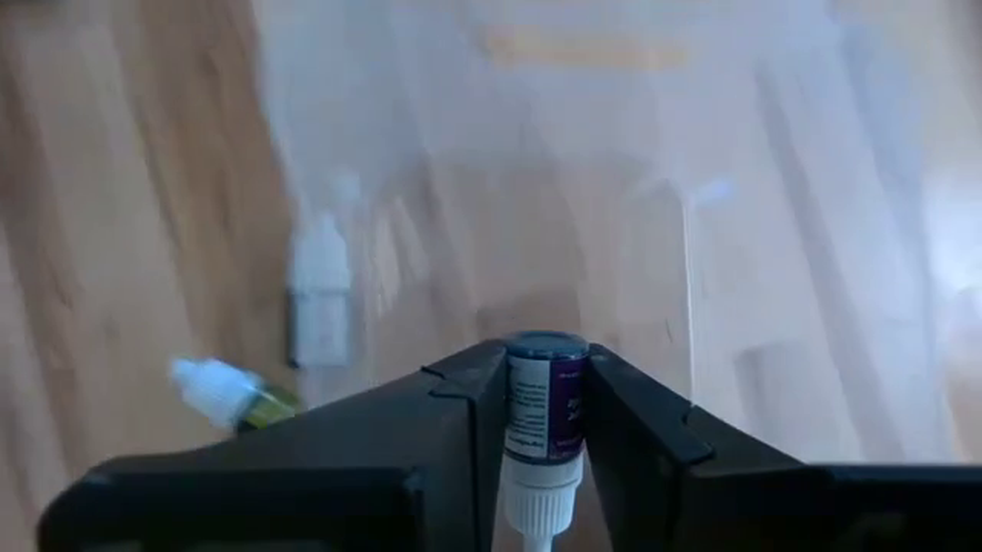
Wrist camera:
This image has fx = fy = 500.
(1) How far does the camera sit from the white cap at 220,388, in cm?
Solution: 14.1 cm
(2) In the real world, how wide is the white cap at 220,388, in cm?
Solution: 1.5 cm
